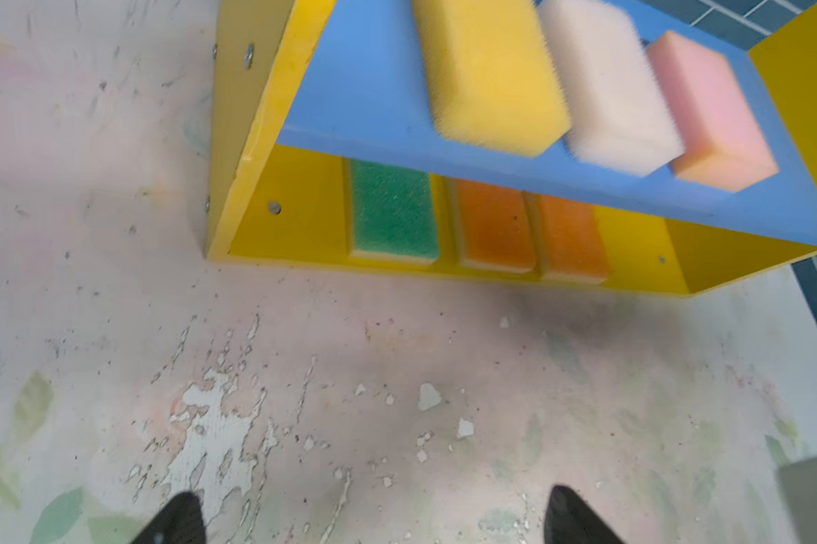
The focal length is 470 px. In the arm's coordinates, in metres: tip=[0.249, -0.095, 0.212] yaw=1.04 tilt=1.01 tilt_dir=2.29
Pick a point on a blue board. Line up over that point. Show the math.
Blue board: pixel (361, 102)
Going straight down, the gripper lands at: (199, 501)
Error right in the image ≈ 0.028 m
Error up in the image ≈ 0.156 m
Image right, in the arm's axes = (cos(yaw), sin(yaw)) = (cos(1.04), sin(1.04)) = (0.506, 0.862)
Image up, in the arm's axes = (-sin(yaw), cos(yaw)) = (-0.862, 0.506)
Move = error right * image right + error up * image up = 0.028 * (0.506, 0.862) + 0.156 * (-0.862, 0.506) = (-0.120, 0.103) m
New position = tip + move = (0.249, -0.095) + (-0.120, 0.103) = (0.129, 0.008) m
Length of the move = sqrt((-0.120)^2 + 0.103^2) = 0.158 m
Lined up before moving (within 0.02 m)? 0.158 >= 0.02, so no
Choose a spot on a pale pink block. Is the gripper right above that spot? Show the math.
Pale pink block: pixel (728, 160)
Going straight down, the gripper lands at: (199, 501)
Error right in the image ≈ 0.276 m
Error up in the image ≈ 0.181 m
Image right, in the arm's axes = (cos(yaw), sin(yaw)) = (cos(1.04), sin(1.04)) = (0.506, 0.862)
Image up, in the arm's axes = (-sin(yaw), cos(yaw)) = (-0.862, 0.506)
Move = error right * image right + error up * image up = 0.276 * (0.506, 0.862) + 0.181 * (-0.862, 0.506) = (-0.016, 0.329) m
New position = tip + move = (0.249, -0.095) + (-0.016, 0.329) = (0.233, 0.234) m
Length of the move = sqrt((-0.016)^2 + 0.329^2) = 0.329 m
Lined up (within 0.02 m)? 0.329 >= 0.02, so no
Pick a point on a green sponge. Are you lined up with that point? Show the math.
Green sponge: pixel (394, 229)
Going straight down, the gripper lands at: (199, 501)
Error right in the image ≈ 0.107 m
Error up in the image ≈ 0.162 m
Image right, in the arm's axes = (cos(yaw), sin(yaw)) = (cos(1.04), sin(1.04)) = (0.506, 0.862)
Image up, in the arm's axes = (-sin(yaw), cos(yaw)) = (-0.862, 0.506)
Move = error right * image right + error up * image up = 0.107 * (0.506, 0.862) + 0.162 * (-0.862, 0.506) = (-0.086, 0.174) m
New position = tip + move = (0.249, -0.095) + (-0.086, 0.174) = (0.163, 0.079) m
Length of the move = sqrt((-0.086)^2 + 0.174^2) = 0.194 m
Lined up (within 0.02 m)? 0.194 >= 0.02, so no
